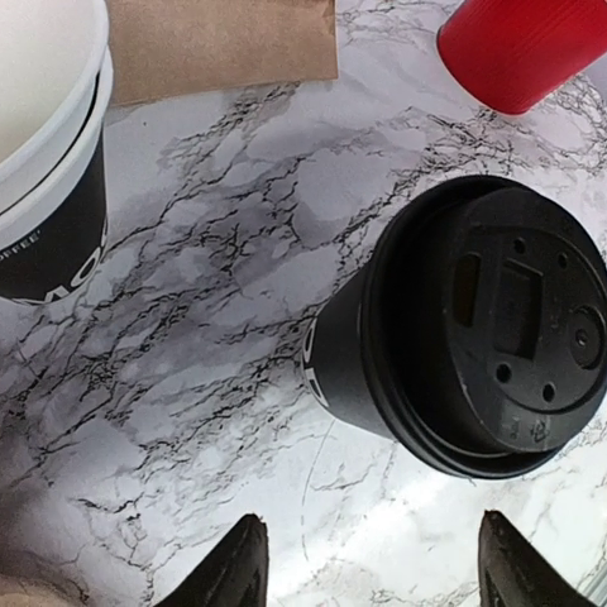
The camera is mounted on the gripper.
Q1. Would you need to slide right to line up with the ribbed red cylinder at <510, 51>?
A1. yes

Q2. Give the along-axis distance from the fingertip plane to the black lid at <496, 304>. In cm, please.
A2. 3.0 cm

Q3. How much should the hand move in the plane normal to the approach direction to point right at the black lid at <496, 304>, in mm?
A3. right by 30 mm; up by 47 mm

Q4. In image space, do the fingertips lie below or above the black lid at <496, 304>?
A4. below

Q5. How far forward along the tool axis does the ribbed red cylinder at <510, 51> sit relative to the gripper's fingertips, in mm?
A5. 251 mm

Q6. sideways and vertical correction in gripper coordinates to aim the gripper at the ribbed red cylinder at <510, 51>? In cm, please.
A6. right by 10.1 cm; up by 15.1 cm

